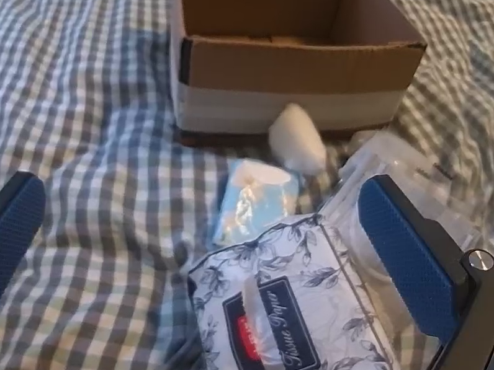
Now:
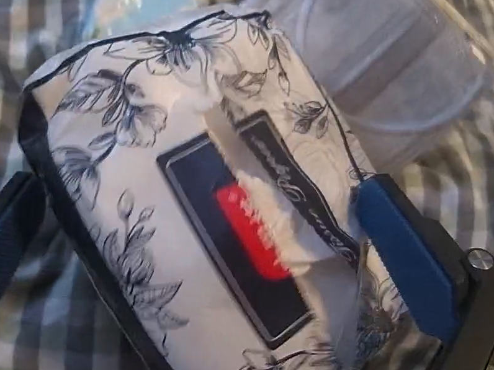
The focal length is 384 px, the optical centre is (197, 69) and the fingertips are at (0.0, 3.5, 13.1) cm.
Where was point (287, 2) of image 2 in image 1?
[343, 214]
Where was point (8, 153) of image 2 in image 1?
[160, 310]
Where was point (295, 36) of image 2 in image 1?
[349, 238]
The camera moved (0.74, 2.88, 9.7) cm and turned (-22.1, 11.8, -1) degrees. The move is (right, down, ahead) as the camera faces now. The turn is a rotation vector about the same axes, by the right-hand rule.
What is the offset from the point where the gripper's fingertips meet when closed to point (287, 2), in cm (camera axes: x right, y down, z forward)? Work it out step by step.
In image 1: (343, 214)
Lens distortion: too large to triangulate
Depth ≈ 14.7 cm
Right of the camera ≈ 3.6 cm
Down from the camera ≈ -2.7 cm
From the fingertips = (right, down, depth) − fingertips = (3.6, -2.7, 14.7) − (0.0, 3.5, 13.1) = (3.6, -6.2, 1.6) cm
Between the fingers? no
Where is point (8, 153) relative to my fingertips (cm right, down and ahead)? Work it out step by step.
In image 1: (160, 310)
Lens distortion: too large to triangulate
Depth ≈ 14.1 cm
Right of the camera ≈ -7.7 cm
Down from the camera ≈ 3.4 cm
From the fingertips = (right, down, depth) − fingertips = (-7.7, 3.4, 14.1) − (0.0, 3.5, 13.1) = (-7.7, -0.1, 1.0) cm
Between the fingers? no
